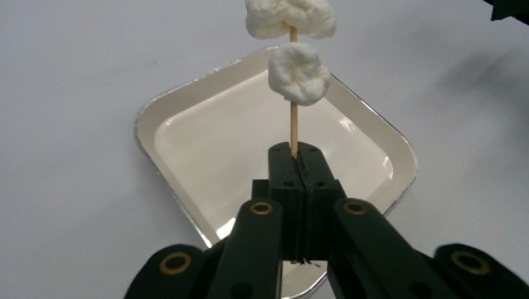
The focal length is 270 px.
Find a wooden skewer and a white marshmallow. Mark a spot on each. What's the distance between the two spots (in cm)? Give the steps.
Wooden skewer: pixel (292, 28), depth: about 11.1 cm
White marshmallow: pixel (298, 75), depth: about 9.6 cm
Offset in the image plane: about 2.4 cm
Depth offset = 11.1 - 9.6 = 1.5 cm
Straight-line distance = sqrt(offset in the image plane^2 + depth offset^2) = sqrt(2.4^2 + 1.5^2) = 2.8 cm
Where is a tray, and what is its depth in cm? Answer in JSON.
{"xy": [210, 126], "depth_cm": 19.5}
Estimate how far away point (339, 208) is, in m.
0.072
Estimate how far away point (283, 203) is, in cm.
8.2
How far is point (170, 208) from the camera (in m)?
0.163
